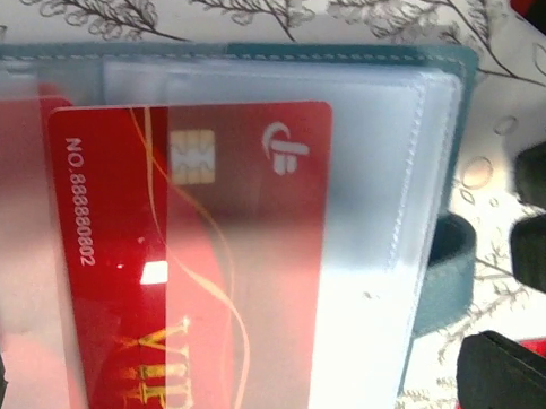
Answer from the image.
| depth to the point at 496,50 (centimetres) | 12.0 |
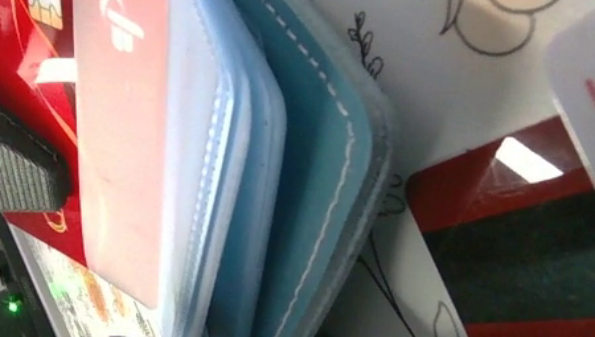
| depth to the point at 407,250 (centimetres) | 7.2 |
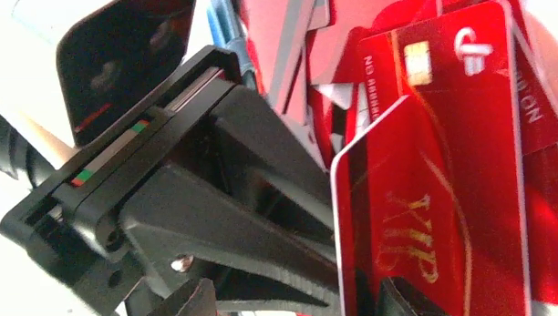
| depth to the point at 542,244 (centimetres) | 8.5 |
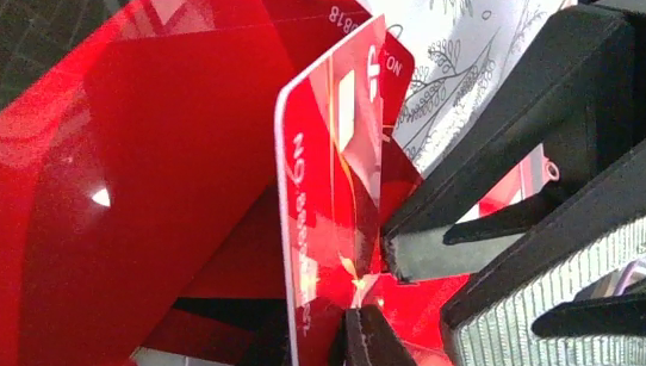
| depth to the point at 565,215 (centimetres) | 9.2 |
